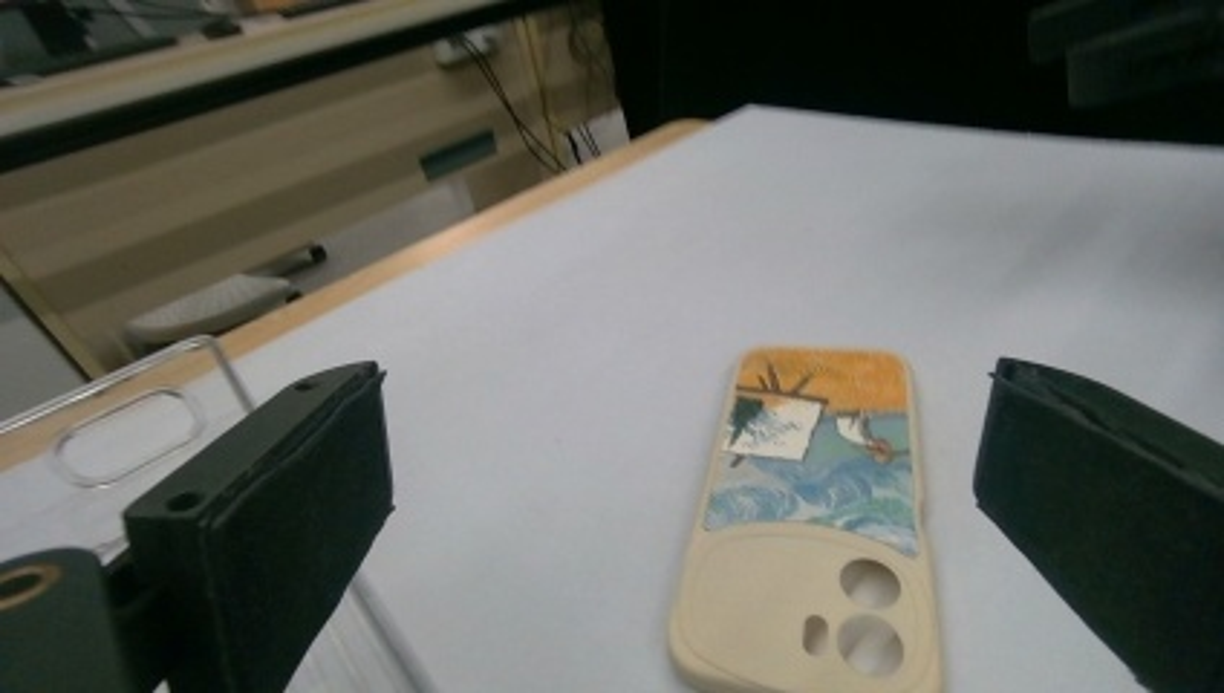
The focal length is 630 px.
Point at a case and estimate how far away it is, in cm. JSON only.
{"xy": [815, 521], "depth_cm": 22.5}
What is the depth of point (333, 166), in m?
1.418
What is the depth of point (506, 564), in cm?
24.7
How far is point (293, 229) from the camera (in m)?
1.419
